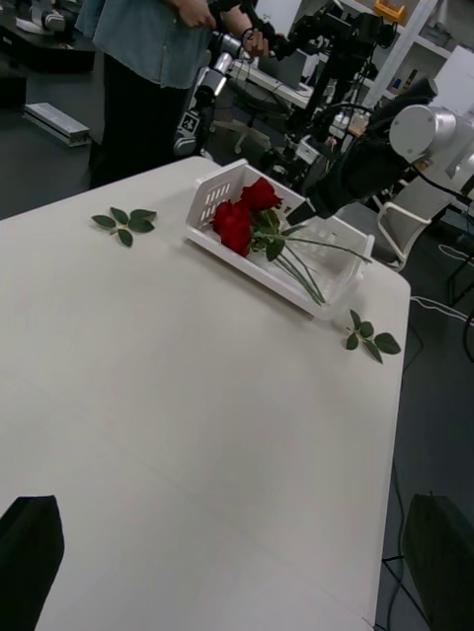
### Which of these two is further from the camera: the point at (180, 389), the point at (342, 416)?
point at (342, 416)

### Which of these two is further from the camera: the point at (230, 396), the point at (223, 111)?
point at (223, 111)

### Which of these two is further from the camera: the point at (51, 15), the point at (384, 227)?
point at (51, 15)

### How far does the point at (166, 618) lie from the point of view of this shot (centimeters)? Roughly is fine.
34

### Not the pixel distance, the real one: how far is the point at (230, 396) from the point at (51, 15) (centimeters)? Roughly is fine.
404

